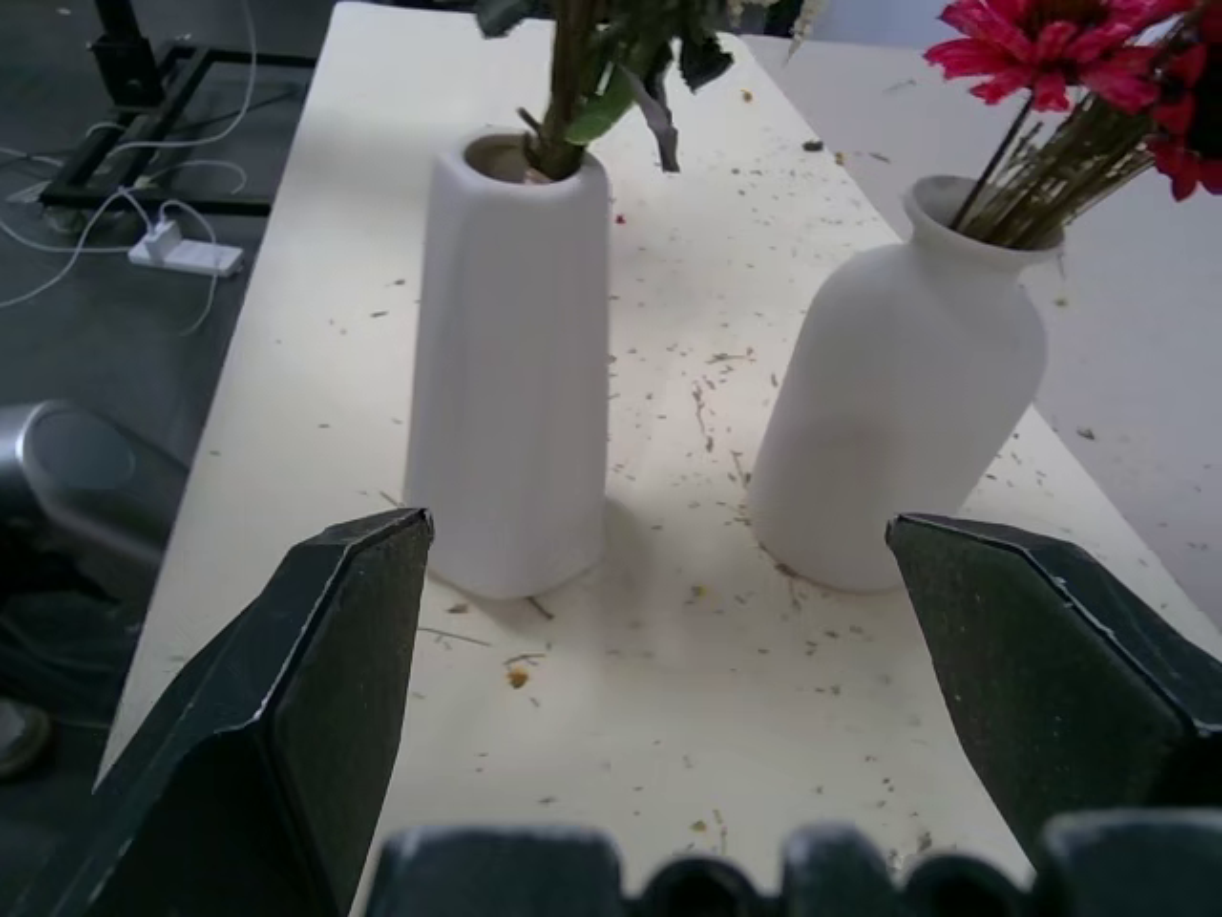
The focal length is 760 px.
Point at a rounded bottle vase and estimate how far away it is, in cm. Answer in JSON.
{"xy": [907, 409], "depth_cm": 22.6}
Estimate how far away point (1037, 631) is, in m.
0.073
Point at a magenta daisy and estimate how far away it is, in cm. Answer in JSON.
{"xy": [1041, 39], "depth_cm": 17.1}
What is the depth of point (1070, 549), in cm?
7.7
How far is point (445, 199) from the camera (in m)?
0.185
